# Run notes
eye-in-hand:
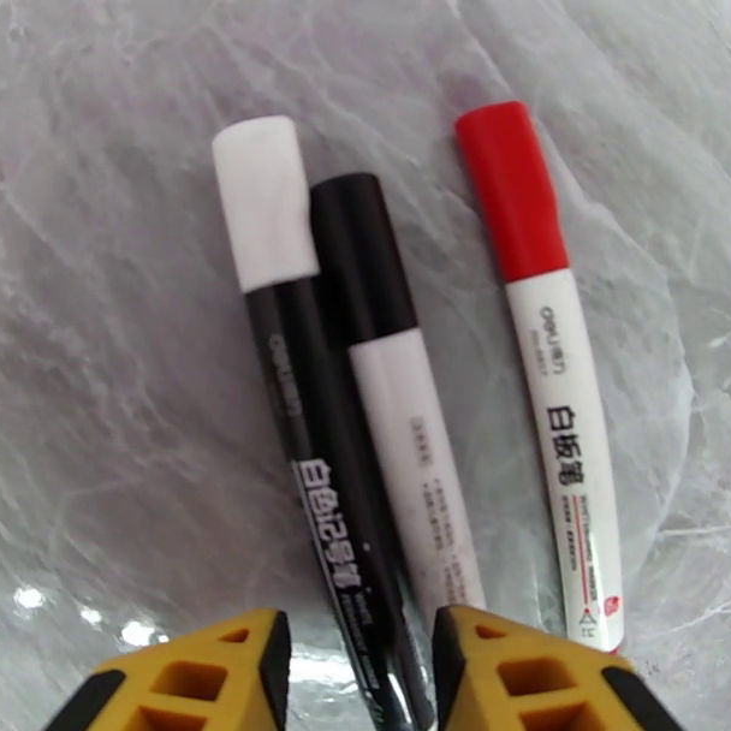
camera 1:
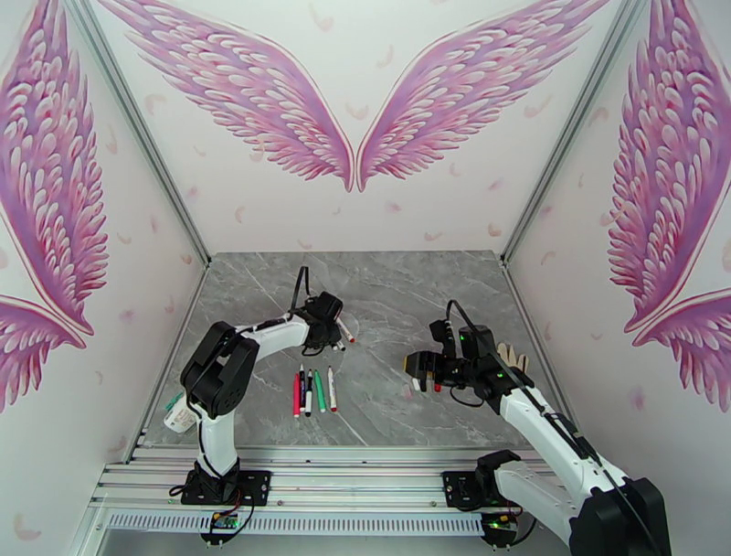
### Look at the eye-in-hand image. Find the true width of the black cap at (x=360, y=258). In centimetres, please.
1.4

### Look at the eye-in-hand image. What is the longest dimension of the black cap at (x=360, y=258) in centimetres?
3.1

